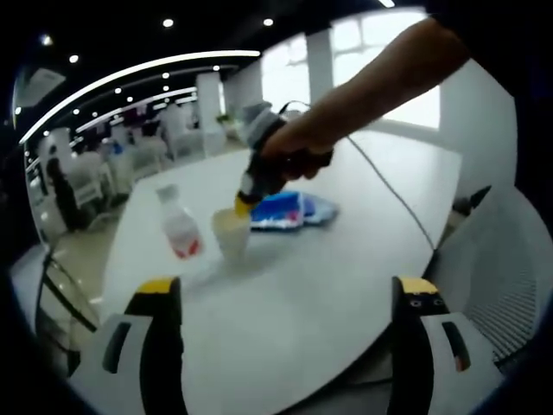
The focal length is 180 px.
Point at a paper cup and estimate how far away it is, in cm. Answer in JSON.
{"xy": [231, 228], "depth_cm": 29.7}
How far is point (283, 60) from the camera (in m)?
3.23
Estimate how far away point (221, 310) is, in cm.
23.3
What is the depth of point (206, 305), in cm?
23.9
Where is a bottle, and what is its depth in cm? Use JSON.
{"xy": [179, 225], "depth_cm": 22.8}
